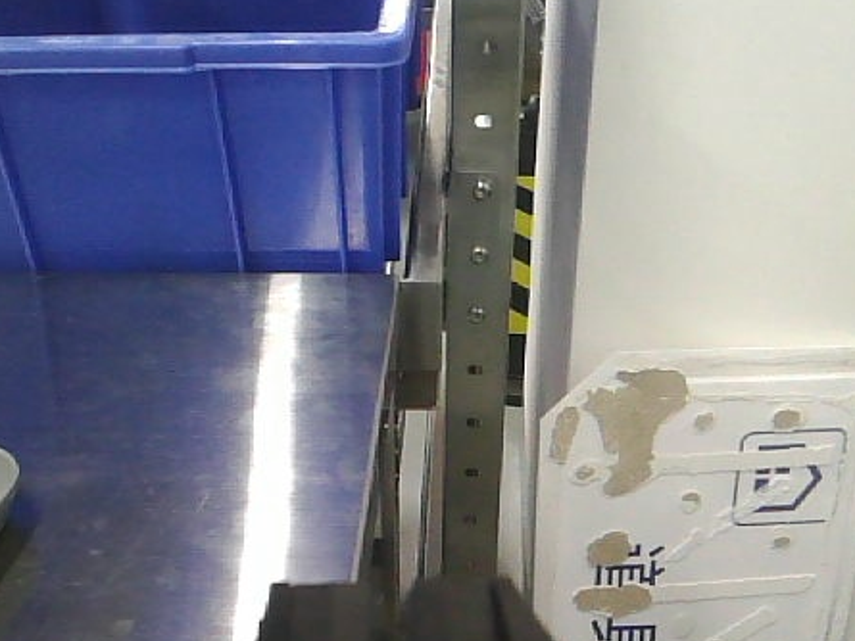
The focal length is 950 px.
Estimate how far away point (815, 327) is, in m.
0.80
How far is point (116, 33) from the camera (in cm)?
94.0
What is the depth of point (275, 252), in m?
0.59
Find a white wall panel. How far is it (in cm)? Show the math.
Location: (727, 536)
Edges: (538, 522), (849, 594)
Size in pixels = sqrt((849 - 538)^2 + (594 - 522)^2) = 319 px
Physical size ≈ 31.3 cm
Depth = focal length * physical size / size in pixels = 950 * 31.3 / 319 = 93.2 cm
